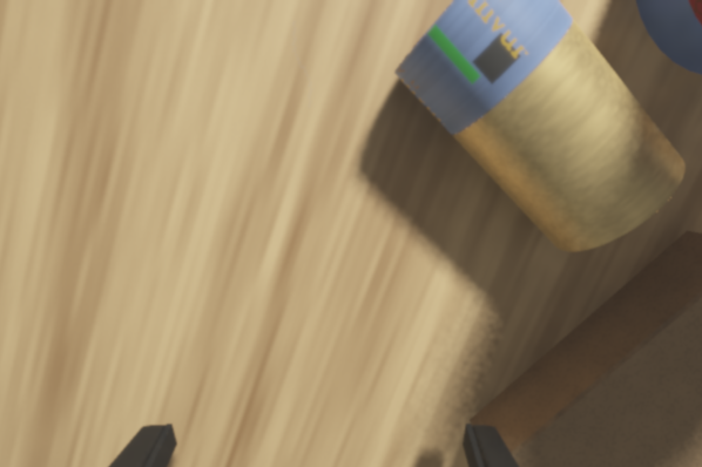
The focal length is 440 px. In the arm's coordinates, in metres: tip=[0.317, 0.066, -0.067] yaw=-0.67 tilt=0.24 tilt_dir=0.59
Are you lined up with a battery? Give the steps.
Battery: pixel (544, 117)
Where the gripper would land: (319, 401)
Error right in the picture ≈ 0.047 m
Error up in the picture ≈ 0.079 m
Picture right, in the arm's axes = (cos(yaw), sin(yaw)) = (cos(-0.67), sin(-0.67)) = (0.784, -0.621)
Picture up, in the arm's axes = (-sin(yaw), cos(yaw)) = (0.621, 0.784)
Move = error right × picture right + error up × picture up = 0.047 × (0.784, -0.621) + 0.079 × (0.621, 0.784) = (0.086, 0.033) m
Goal = tip + move = (0.317, 0.066) + (0.086, 0.033) = (0.403, 0.099) m
Length of the move = √(0.086² + 0.033²) = 0.092 m
Lined up (within 0.02 m)? 0.092 ≥ 0.02, so no
